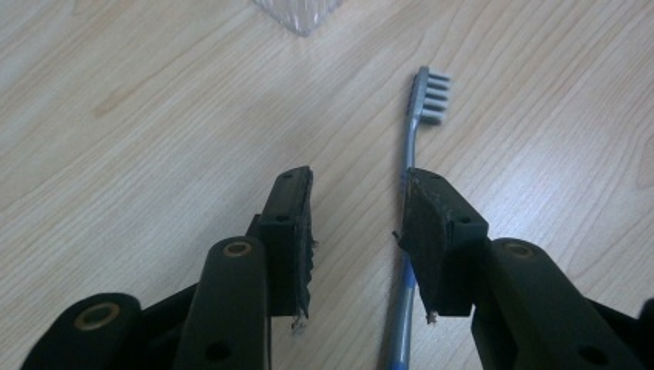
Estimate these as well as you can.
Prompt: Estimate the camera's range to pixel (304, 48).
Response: 7in.

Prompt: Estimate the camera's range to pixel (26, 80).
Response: 7in.

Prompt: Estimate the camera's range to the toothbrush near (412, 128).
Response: 6in.

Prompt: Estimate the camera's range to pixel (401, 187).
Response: 6in.

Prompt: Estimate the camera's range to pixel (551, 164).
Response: 6in.

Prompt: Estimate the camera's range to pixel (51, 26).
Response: 7in.

